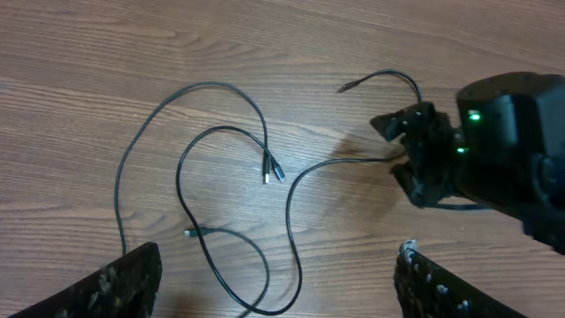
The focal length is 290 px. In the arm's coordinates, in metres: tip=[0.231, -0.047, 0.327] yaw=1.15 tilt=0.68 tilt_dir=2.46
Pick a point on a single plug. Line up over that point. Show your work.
Single plug: at (191, 233)
Spot straight below the gripper: (234, 226)
Gap right in the image ≈ -0.060 m
Gap up in the image ≈ -0.009 m
Image right, in the arm's axes = (cos(yaw), sin(yaw)) = (cos(1.15), sin(1.15)) = (0.408, 0.913)
Image up, in the arm's axes = (-sin(yaw), cos(yaw)) = (-0.913, 0.408)
Move = gap right × image right + gap up × image up = -0.060 × (0.408, 0.913) + (-0.009) × (-0.913, 0.408) = (-0.016, -0.058) m
Target = tip + move = (0.231, -0.047) + (-0.016, -0.058) = (0.215, -0.105) m
Length of the move = √((-0.016)² + (-0.058)²) = 0.060 m
Lined up already (within 0.02 m)? 0.060 ≥ 0.02, so no
